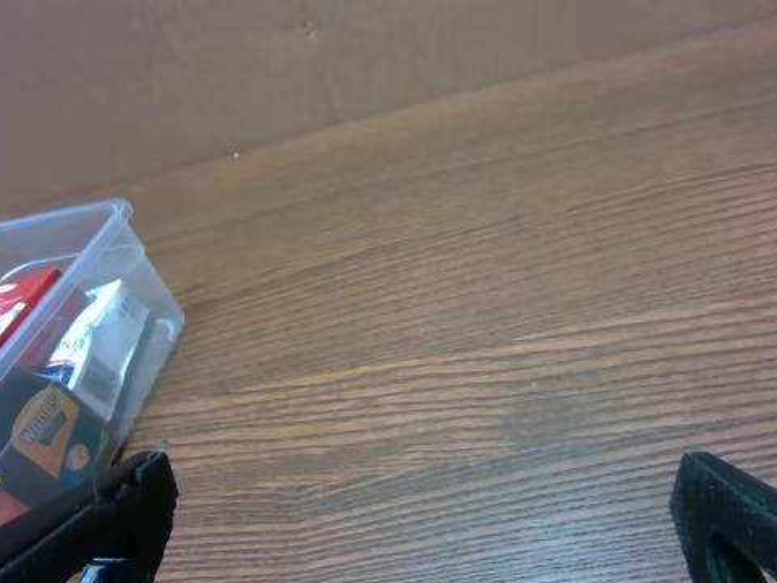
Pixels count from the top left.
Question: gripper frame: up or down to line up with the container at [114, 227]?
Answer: Down

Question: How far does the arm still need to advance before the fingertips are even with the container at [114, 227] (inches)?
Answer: Around 9.5 inches

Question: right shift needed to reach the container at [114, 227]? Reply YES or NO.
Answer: NO

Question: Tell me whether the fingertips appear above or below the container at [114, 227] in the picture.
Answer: Below

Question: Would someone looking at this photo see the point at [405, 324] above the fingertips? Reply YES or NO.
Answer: YES

